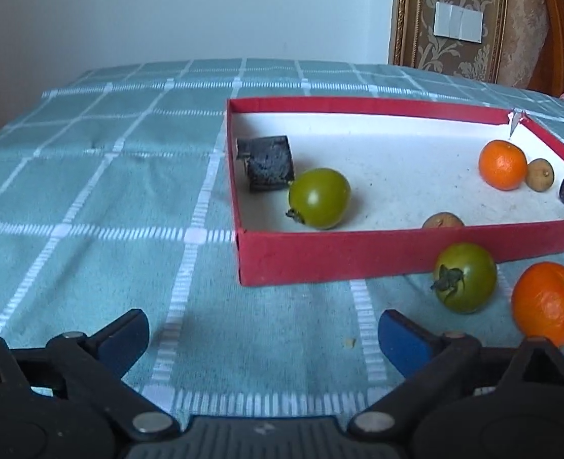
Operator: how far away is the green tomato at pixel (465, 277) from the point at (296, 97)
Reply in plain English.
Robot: Around 223 millimeters, point to point.
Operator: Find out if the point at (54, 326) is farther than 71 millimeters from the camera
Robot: yes
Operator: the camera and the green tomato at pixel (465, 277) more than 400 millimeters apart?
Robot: no
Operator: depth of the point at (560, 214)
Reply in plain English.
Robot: Close to 255 millimeters.
